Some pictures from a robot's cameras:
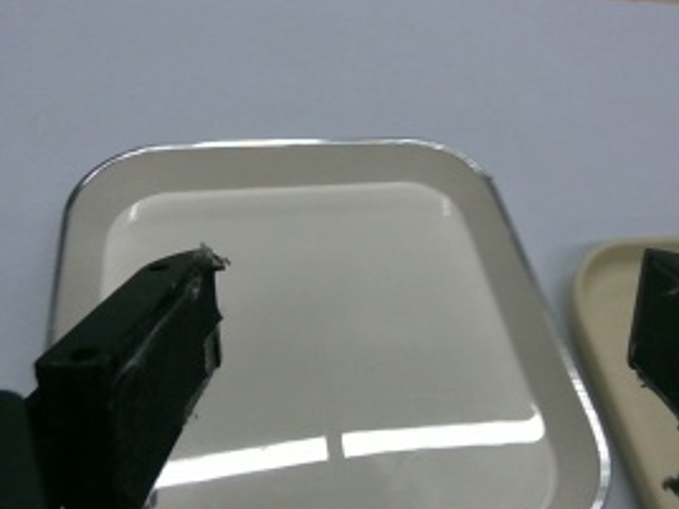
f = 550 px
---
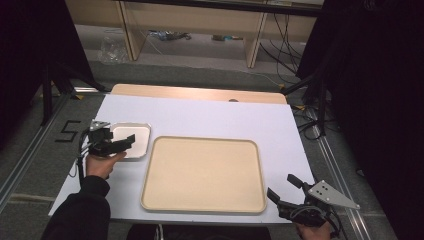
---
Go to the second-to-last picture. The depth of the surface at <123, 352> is 2.7 in.
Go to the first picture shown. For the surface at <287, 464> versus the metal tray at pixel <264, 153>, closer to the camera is the surface at <287, 464>.
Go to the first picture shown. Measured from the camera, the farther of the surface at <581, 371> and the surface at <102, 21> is the surface at <102, 21>.
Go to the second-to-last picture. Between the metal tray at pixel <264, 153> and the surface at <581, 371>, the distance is 6.2 in.
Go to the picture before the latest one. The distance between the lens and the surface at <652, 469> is 7.0 in.
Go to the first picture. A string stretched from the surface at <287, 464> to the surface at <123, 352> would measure 4.7 in.
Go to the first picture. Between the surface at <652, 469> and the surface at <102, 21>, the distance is 12.6 in.
